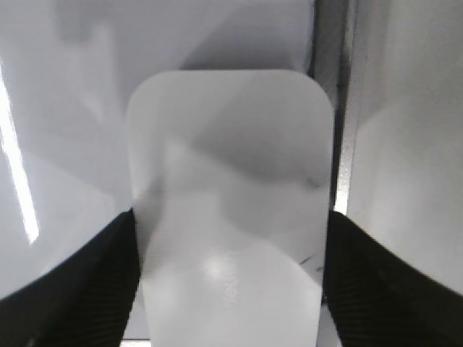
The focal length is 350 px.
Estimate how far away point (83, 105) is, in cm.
13.2
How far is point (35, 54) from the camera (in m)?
0.12
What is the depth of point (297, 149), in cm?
10.2
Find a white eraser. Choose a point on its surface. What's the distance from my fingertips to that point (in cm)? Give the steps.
Where the fingertips would meet: at (229, 234), depth ≈ 12.1 cm
White eraser: at (231, 181), depth ≈ 10.5 cm
Ahead = object depth − fingertip depth = 10.5 − 12.1 = -1.6 cm
Right of the fingertips ≈ 0.1 cm
Down from the fingertips ≈ -1.9 cm
Straight-line distance = √(ahead² + right² + down²) = √((-1.6)² + 0.1² + (-1.9)²) = 2.5 cm
